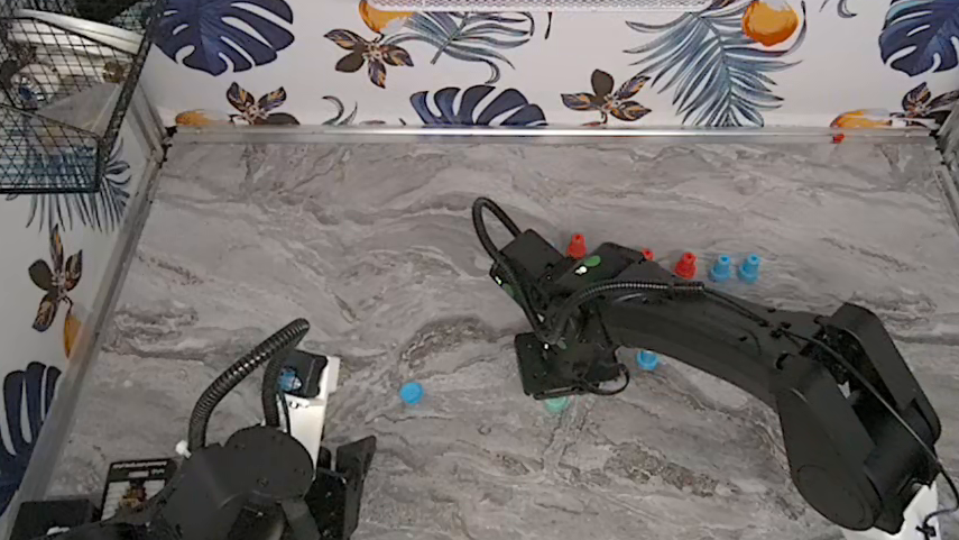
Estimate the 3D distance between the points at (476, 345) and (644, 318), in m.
0.403
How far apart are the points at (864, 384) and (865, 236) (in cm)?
59.6
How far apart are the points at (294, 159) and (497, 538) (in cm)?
62.1
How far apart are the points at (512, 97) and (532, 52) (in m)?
0.093
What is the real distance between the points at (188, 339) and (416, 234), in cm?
31.4
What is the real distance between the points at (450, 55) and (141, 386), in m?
0.588
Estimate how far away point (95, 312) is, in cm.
110.4
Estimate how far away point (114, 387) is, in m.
0.986
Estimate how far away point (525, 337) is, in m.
0.879
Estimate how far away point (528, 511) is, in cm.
89.4
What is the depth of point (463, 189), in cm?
118.2
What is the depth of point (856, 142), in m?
1.259
